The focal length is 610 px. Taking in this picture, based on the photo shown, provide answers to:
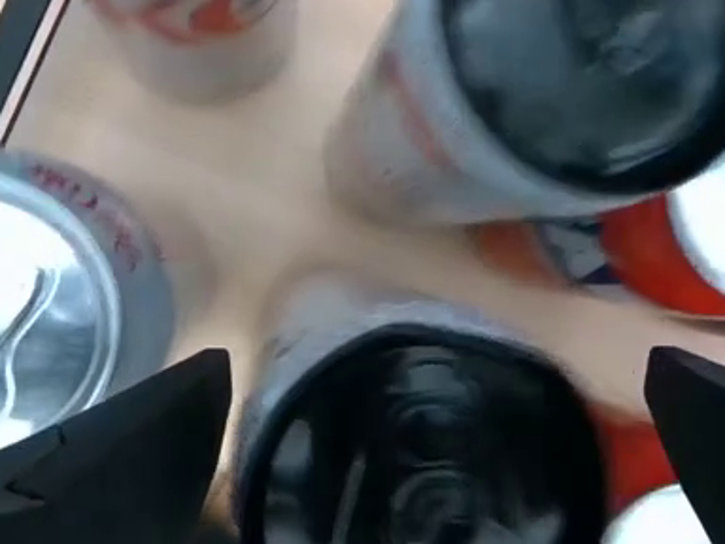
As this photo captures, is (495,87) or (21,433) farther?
(21,433)

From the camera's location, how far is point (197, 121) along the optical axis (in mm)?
227

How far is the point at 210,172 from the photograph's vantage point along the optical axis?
9.01 inches

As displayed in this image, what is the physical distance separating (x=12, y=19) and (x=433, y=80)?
15.7 centimetres

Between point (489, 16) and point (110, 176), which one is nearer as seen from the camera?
point (489, 16)

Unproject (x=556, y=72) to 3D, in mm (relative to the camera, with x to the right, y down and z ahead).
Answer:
(28, -29, 87)

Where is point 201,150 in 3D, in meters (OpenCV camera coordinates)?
(-0.059, -0.045, 0.228)

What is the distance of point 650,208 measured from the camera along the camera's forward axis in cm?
13.2

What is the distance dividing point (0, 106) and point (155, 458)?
15.3 cm

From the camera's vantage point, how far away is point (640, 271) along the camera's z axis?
142 millimetres

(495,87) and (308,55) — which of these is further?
(308,55)

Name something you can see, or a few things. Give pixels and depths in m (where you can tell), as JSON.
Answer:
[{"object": "black-topped can", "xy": [421, 469]}, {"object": "shelf", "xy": [337, 44], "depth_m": 0.234}]

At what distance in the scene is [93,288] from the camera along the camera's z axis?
0.362 ft

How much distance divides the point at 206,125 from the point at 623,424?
17.2cm

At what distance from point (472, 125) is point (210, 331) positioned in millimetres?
167

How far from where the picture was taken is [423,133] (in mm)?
103

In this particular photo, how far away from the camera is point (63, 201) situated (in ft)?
0.364

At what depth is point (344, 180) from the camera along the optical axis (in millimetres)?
222
